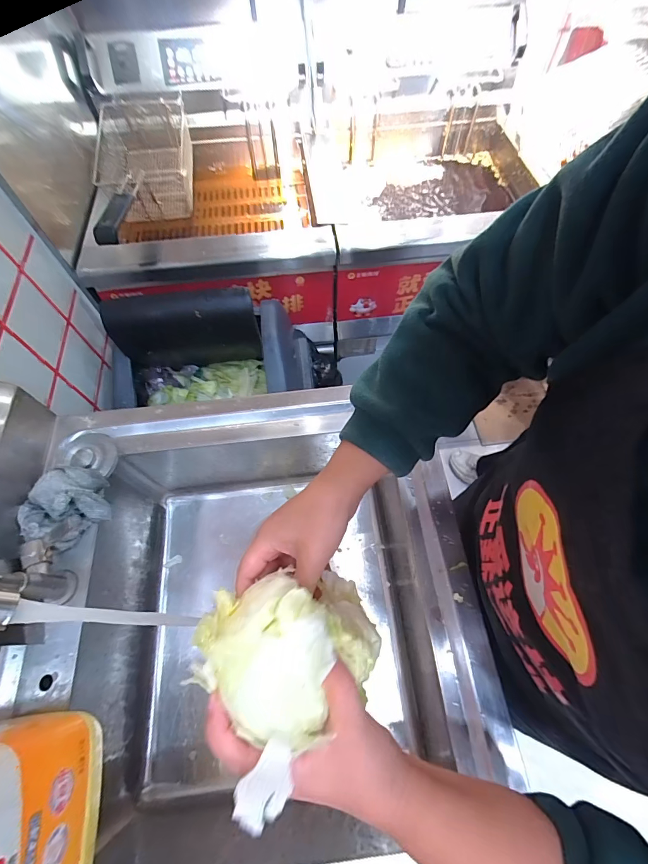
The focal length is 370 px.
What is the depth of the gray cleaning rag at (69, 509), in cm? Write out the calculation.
Opposite edges: (17, 510), (111, 510)
True size ≈ 12.2 cm
Apparent size = 111 − 17 = 94 px
Distance from the camera = focal length × true size ÷ apparent size = 370 × 12.2 ÷ 94 = 48.0 cm
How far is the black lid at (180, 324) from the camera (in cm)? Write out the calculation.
Opposite edges: (107, 334), (257, 320)
True size ≈ 27.9 cm
Apparent size = √((257 − 107)² + (334 − 320)²) = 151 px
Distance from the camera = focal length × true size ÷ apparent size = 370 × 27.9 ÷ 151 = 68.4 cm
